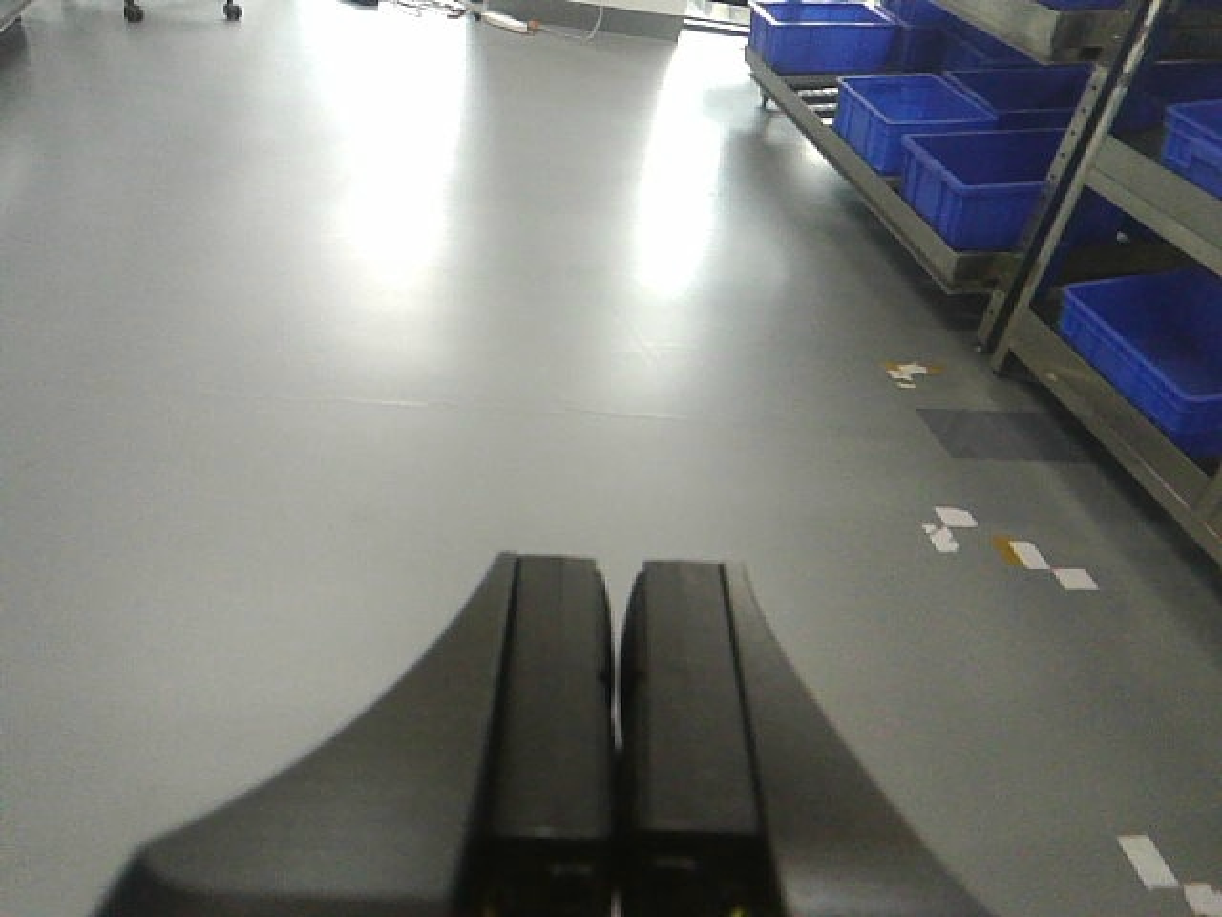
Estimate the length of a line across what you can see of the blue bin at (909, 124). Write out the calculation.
Physical span ~ 46.4 cm
Edges: (833, 127), (995, 121)
Apparent span = sqrt((995 - 833)**2 + (127 - 121)**2) = 162 px
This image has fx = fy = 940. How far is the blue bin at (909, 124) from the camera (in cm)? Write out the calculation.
Depth = focal length * physical span / apparent span = 940 * 46.4 / 162 = 269.2 cm
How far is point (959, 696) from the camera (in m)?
1.426
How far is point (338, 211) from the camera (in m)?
2.456
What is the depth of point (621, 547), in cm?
158.0
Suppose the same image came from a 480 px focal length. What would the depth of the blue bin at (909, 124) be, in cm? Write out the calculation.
Depth = focal length * physical span / apparent span = 480 * 46.4 / 162 = 137.5 cm
